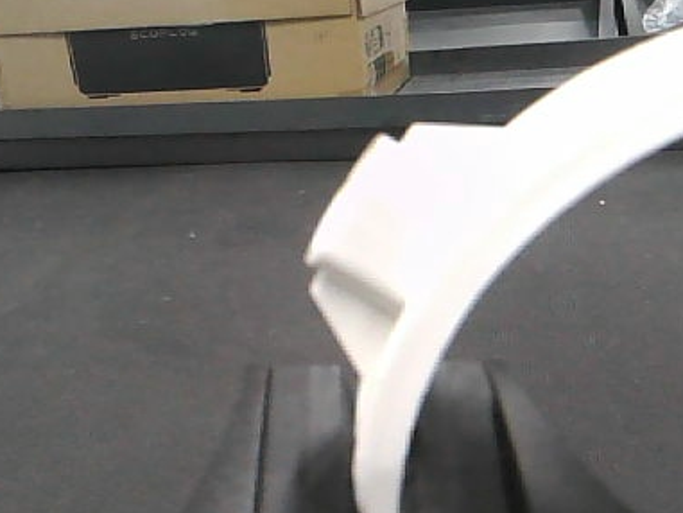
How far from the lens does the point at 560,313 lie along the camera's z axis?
0.69 metres

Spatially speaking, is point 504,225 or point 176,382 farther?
point 176,382

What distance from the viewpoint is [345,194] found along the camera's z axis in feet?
0.35

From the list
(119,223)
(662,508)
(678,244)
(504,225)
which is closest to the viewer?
(504,225)

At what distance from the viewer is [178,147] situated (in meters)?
1.04

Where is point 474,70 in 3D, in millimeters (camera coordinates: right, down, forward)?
(175, -246, 1154)

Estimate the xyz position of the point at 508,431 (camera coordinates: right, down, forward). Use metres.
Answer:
(0.018, 0.019, 0.096)

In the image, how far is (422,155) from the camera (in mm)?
103

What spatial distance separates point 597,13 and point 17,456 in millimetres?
1310

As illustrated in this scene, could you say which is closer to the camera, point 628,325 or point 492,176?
point 492,176

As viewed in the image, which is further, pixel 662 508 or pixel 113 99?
pixel 113 99

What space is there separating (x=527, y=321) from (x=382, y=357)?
2.007 feet

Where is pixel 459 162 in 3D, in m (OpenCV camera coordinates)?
(0.013, -0.011, 0.099)

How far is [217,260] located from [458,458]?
757mm

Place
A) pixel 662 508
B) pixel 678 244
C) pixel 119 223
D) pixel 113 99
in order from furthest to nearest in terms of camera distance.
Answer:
1. pixel 113 99
2. pixel 119 223
3. pixel 678 244
4. pixel 662 508

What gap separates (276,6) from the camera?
37.31 inches

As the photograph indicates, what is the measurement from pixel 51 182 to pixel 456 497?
3.442 feet

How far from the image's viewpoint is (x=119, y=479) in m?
0.60

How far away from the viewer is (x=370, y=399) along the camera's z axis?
90 millimetres

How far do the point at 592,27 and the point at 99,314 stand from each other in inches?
42.47

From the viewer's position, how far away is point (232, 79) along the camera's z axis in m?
1.00

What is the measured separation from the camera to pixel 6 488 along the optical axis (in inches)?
24.07

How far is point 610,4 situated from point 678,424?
1.10 metres
